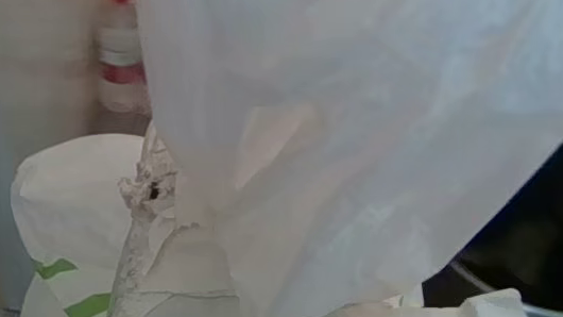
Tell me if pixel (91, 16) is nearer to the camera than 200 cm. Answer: Yes.
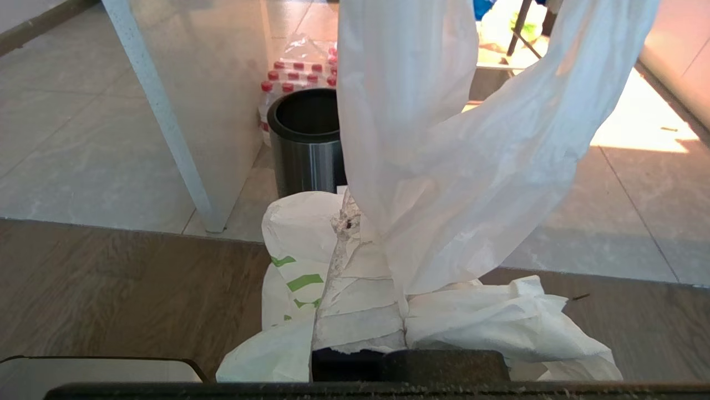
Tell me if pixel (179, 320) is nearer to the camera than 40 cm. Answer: No.
